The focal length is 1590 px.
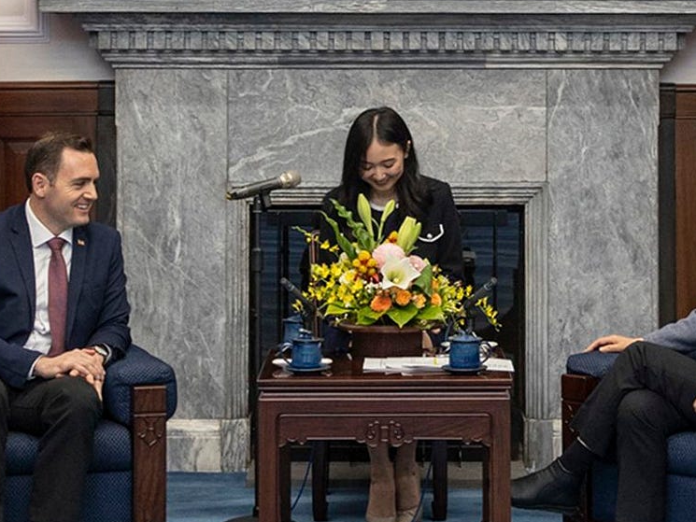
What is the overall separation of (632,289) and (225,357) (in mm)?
1516

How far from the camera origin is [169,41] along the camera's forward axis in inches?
228

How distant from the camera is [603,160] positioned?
583cm

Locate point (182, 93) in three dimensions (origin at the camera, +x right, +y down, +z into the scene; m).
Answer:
(-0.60, -0.61, 5.86)

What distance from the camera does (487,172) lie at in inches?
230

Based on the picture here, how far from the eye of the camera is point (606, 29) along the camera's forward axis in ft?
18.8

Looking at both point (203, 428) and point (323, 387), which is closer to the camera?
point (323, 387)

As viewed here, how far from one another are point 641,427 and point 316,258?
1.37 meters

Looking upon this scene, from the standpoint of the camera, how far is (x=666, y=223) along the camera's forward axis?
595 centimetres

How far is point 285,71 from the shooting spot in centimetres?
585

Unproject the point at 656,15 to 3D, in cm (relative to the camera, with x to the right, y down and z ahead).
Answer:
(110, -88, 568)

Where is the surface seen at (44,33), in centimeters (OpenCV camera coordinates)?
(-112, -84, 595)

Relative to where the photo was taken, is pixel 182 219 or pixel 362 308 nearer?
pixel 362 308

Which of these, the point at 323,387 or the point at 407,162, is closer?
the point at 323,387

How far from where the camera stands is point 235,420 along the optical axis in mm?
5860

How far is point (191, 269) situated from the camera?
5863 mm

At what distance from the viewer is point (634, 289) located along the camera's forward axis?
229 inches

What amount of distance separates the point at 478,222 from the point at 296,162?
73 cm

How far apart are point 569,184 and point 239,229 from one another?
1.22 meters

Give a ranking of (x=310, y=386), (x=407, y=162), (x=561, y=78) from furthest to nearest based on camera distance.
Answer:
(x=561, y=78)
(x=407, y=162)
(x=310, y=386)

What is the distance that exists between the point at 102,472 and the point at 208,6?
2.14 metres

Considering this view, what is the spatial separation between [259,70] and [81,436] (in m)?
2.20

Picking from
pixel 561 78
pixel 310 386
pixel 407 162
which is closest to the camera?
pixel 310 386
